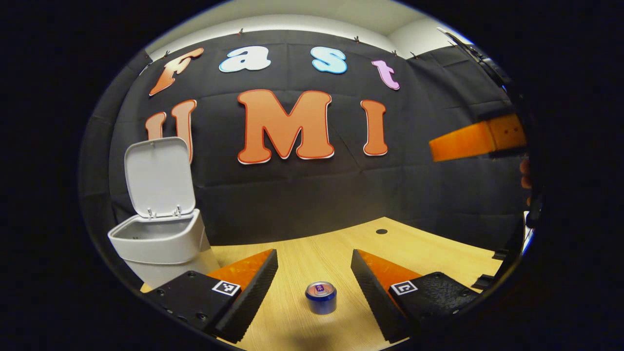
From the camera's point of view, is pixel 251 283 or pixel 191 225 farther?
pixel 191 225

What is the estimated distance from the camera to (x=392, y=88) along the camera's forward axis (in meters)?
0.72

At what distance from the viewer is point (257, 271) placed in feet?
0.32

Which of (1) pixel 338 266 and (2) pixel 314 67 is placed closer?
(1) pixel 338 266

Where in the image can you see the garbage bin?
(160,241)

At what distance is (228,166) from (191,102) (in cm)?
35.7

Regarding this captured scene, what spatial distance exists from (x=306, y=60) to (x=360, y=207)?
35.17 inches

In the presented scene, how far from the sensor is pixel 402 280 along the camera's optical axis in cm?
7.2

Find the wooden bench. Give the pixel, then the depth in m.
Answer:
[429, 246], 0.451 m

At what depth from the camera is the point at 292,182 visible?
2.067 ft

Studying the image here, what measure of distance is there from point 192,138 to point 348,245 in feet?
2.72

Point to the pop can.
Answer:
[321, 297]

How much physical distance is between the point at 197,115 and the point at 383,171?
927 mm

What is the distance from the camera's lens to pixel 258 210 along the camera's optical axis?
612 mm

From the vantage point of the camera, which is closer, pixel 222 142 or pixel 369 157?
pixel 222 142

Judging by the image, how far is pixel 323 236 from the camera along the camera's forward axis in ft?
2.37

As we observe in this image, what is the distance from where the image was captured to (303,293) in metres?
0.35

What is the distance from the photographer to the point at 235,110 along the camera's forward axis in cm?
50.5

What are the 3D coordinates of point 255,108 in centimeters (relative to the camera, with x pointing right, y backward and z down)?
(-22.0, -52.2, -30.6)

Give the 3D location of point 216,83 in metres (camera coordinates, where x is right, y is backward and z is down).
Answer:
(-0.421, -0.467, -0.478)
